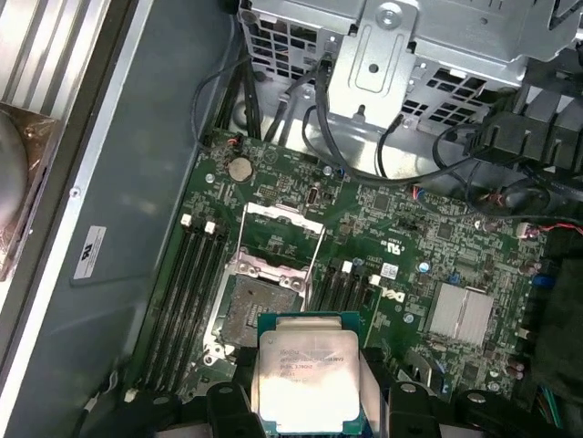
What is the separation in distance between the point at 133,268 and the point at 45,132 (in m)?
0.17

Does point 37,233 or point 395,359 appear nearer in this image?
point 37,233

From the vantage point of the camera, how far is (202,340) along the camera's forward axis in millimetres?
301

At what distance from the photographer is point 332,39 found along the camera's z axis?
243 millimetres

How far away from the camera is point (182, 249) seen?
30.3 cm

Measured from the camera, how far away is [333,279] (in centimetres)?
29.8

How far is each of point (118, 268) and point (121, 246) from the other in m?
0.02

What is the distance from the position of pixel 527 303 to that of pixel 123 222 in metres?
0.32

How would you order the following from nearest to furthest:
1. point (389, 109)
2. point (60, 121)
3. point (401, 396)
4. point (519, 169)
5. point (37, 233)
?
point (401, 396) → point (37, 233) → point (389, 109) → point (519, 169) → point (60, 121)

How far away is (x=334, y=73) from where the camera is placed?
9.09 inches

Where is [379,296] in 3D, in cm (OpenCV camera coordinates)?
(7.4, 6.0, 29.6)

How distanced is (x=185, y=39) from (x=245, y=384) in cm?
20.8

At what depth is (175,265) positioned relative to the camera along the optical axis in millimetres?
302

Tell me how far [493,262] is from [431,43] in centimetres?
18.2

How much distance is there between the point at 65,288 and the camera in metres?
0.18

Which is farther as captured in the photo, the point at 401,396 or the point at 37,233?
the point at 37,233

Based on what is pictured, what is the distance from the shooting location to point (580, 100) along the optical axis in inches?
9.10

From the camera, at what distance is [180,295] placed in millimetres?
302

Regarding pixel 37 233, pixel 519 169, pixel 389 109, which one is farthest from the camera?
pixel 519 169

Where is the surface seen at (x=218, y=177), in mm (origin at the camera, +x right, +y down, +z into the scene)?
(-61, -39, 311)

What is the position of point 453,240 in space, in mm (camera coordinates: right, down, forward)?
(138, 15, 304)

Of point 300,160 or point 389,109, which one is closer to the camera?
point 389,109

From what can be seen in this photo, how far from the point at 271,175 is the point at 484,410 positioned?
24.1 cm
